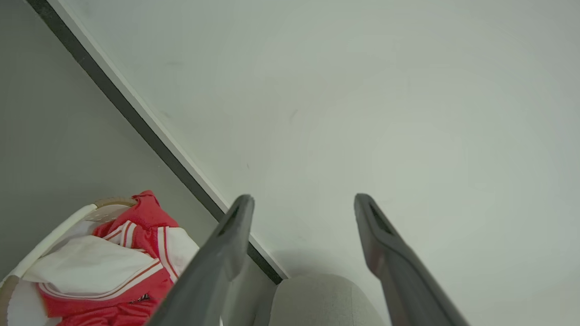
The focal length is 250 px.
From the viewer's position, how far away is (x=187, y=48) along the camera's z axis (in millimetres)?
534

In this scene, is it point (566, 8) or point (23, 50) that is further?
point (23, 50)

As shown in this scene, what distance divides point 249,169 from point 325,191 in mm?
212

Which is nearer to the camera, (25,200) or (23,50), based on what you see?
(25,200)

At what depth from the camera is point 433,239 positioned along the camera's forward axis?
0.71 m

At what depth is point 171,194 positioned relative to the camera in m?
0.66

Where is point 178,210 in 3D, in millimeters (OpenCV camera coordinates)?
(-294, 126, 659)

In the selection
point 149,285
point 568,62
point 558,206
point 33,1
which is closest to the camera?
point 149,285

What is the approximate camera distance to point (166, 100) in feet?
1.96

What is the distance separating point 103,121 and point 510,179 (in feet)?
3.19

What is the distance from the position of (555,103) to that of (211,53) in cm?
71.9

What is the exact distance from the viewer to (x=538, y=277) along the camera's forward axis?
731mm

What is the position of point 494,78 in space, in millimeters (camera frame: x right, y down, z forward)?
(406, -169, 485)

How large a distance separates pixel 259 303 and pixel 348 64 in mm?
749

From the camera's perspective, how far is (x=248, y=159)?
2.139ft

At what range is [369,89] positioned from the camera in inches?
20.85

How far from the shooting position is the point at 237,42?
517mm

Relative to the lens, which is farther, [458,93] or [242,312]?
[242,312]

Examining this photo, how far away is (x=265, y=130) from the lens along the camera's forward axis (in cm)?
60.4

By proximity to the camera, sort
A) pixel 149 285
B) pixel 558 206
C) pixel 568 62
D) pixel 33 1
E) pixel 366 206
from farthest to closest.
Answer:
pixel 558 206 → pixel 33 1 → pixel 568 62 → pixel 149 285 → pixel 366 206

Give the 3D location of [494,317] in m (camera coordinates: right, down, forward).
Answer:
(0.789, 0.592, 0.865)

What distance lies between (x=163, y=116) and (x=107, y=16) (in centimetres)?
21.8

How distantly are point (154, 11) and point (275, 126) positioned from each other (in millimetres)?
325
